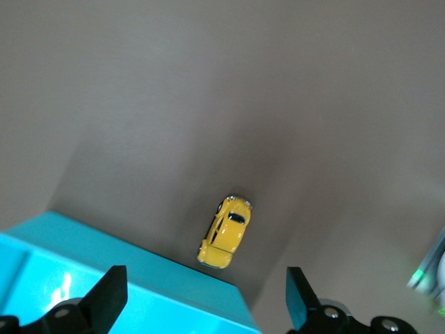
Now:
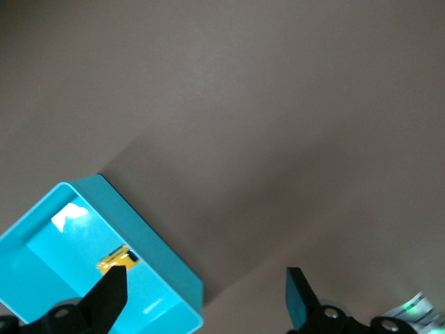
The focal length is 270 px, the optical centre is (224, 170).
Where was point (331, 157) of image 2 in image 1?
[322, 73]
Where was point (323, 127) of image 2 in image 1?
[300, 40]
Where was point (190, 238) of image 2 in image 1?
[198, 240]
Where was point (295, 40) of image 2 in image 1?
out of view
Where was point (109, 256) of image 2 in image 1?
hidden
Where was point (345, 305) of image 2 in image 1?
[401, 238]
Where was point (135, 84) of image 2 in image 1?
[46, 73]
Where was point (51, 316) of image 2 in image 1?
on the gripper
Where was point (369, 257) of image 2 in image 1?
[406, 171]
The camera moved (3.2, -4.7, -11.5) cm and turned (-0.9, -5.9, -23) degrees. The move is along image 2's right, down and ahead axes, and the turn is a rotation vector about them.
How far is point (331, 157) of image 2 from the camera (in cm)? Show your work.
Same point in image 1: (322, 73)
Lens distortion: small
Corrected for the turn = (322, 73) rotated by (0.9, 5.9, 23) degrees = (388, 118)
Shift in x = 388 − 331 = 57 px
Pixels from centre = 388 − 224 = 164 px
Depth = (focal length × move right − pixels from centre × move ahead) ÷ shift = (270 × 3.2 − 164 × (-11.5)) ÷ 57 = (864 − (-1886)) ÷ 57 = 2750 ÷ 57 = 48.2 cm
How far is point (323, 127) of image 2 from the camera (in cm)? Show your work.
Same point in image 1: (300, 40)
Lens distortion: small
Corrected for the turn = (300, 40) rotated by (0.9, 5.9, 23) degrees = (380, 77)
Shift in x = 380 − 323 = 57 px
Pixels from centre = 380 − 224 = 156 px
Depth = (focal length × move right − pixels from centre × move ahead) ÷ shift = (270 × 3.2 − 156 × (-11.5)) ÷ 57 = (864 − (-1794)) ÷ 57 = 2658 ÷ 57 = 46.6 cm
